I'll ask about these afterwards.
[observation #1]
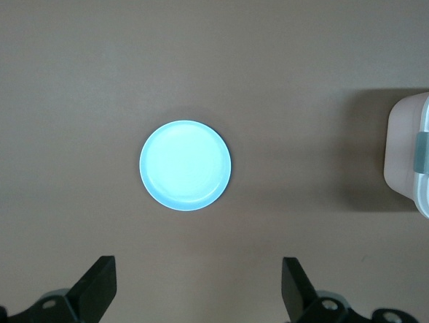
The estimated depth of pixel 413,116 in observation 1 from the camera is 18.6 in.
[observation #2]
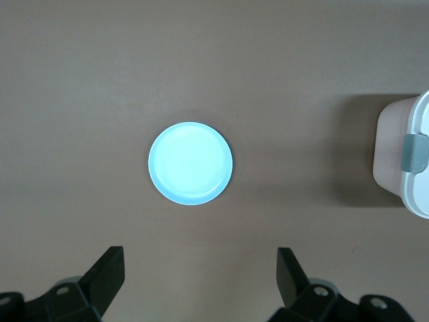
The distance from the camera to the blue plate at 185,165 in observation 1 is 23.3 in.
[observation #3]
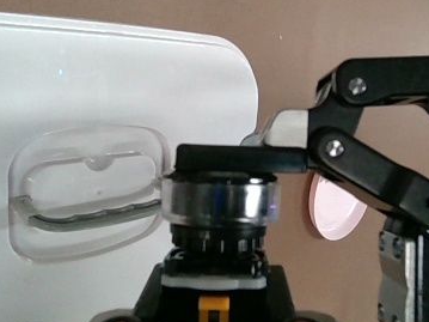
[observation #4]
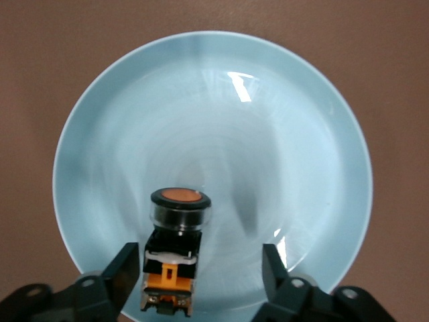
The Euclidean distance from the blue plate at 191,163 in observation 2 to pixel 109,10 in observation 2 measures 14.4 in.
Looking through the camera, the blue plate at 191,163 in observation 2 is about 23.3 in away.
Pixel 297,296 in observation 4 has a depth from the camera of 4.0 in.
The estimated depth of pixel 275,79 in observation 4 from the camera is 6.0 in.
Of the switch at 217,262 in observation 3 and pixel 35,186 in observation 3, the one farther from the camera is pixel 35,186 in observation 3.
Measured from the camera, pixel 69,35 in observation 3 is 12.0 in away.
